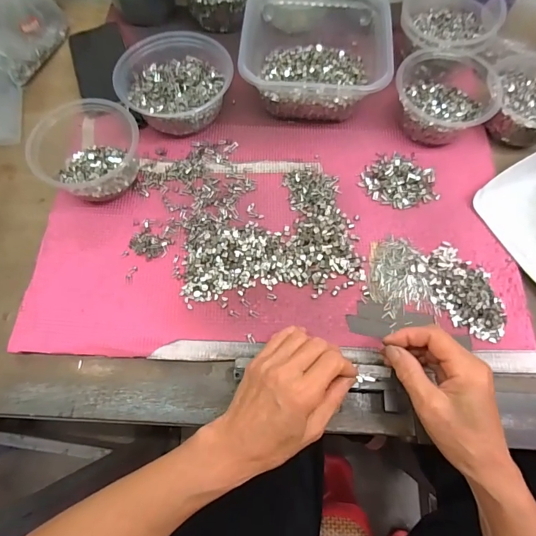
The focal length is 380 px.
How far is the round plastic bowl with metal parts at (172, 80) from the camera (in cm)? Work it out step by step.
Edges: (112, 77), (233, 76)
Real span ~ 14.9 cm
Span in pixels = sqrt((233 - 112)**2 + (77 - 76)**2) = 121 px
Depth = focal length * real span / span in pixels = 380 * 14.9 / 121 = 46.8 cm
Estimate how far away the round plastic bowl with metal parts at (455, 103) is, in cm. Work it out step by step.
Edges: (398, 97), (502, 97)
Real span ~ 12.7 cm
Span in pixels = 502 - 398 = 104 px
Depth = focal length * real span / span in pixels = 380 * 12.7 / 104 = 46.4 cm
